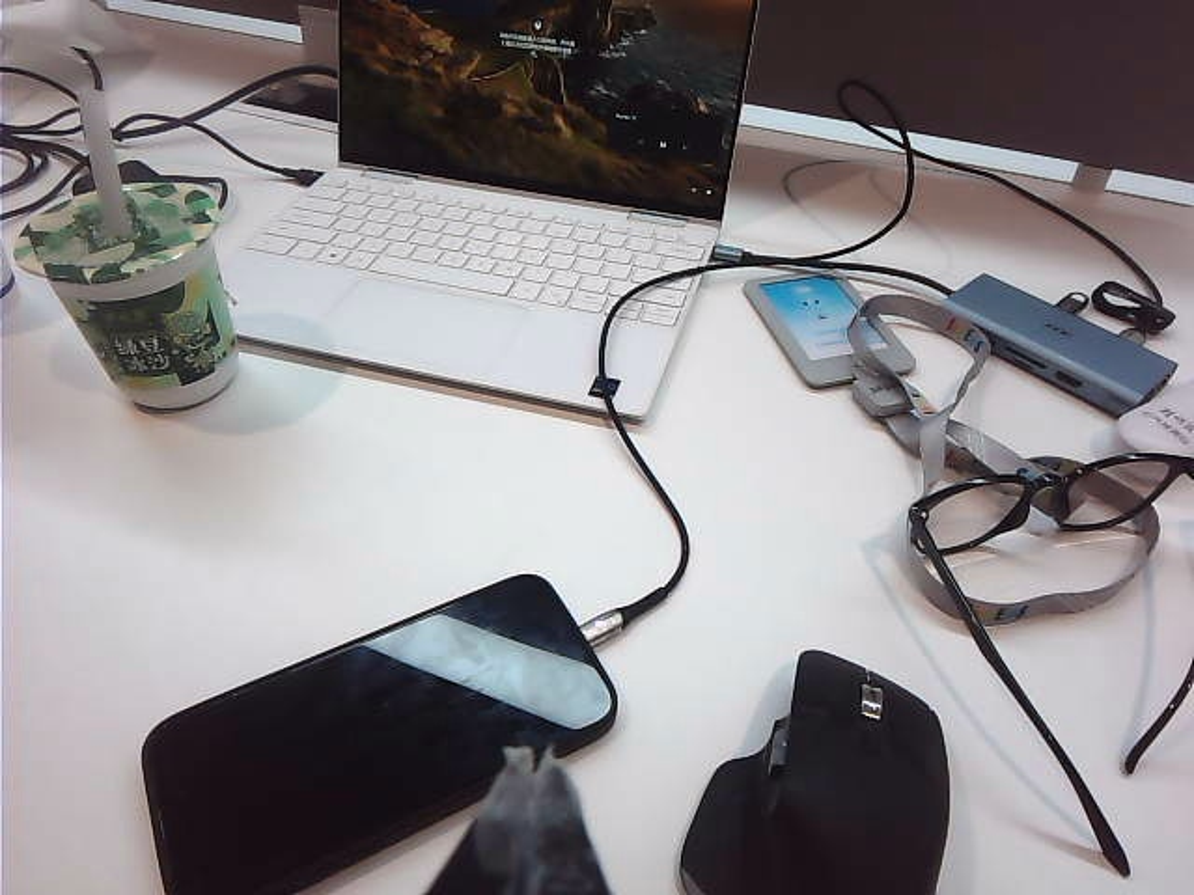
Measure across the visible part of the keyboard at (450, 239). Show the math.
Actual size: about 27.5 cm
Endpoints: (281, 214), (667, 272)
Apparent size = sqrt((667 - 281)^2 + (272 - 214)^2) = 390 px
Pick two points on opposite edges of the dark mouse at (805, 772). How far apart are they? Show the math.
Actual size: about 7.9 cm
Endpoints: (715, 772), (946, 772)
Apparent size = 946 - 715 = 231 px
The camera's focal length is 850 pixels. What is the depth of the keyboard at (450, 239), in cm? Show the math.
Depth = focal length * actual size / apparent size = 850 * 27.5 / 390 = 59.9 cm
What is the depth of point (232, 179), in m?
0.647
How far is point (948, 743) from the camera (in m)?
0.327
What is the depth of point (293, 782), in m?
0.302
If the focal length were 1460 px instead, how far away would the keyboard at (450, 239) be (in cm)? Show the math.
Depth = focal length * actual size / apparent size = 1460 * 27.5 / 390 = 102.9 cm
